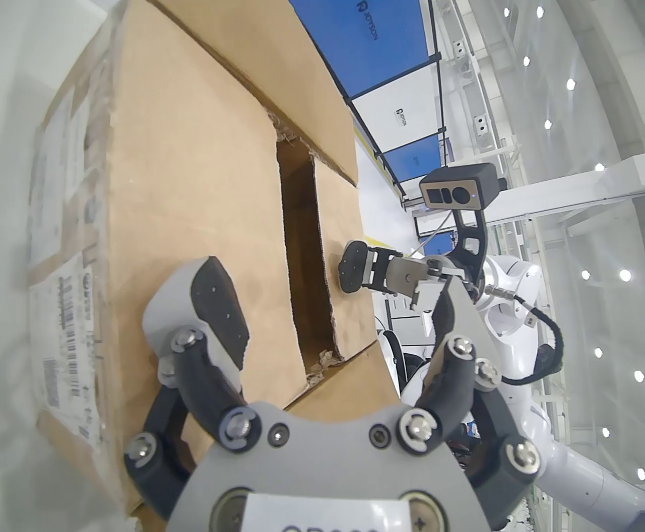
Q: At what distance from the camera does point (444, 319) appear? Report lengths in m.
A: 0.10
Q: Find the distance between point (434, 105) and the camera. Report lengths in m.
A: 2.93
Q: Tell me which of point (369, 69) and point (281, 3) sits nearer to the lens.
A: point (281, 3)
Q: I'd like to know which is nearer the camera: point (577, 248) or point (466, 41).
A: point (466, 41)
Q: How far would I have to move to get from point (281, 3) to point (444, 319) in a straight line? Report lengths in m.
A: 0.29
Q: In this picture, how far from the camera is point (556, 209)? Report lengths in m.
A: 4.63
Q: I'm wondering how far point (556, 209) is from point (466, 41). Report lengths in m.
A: 3.75
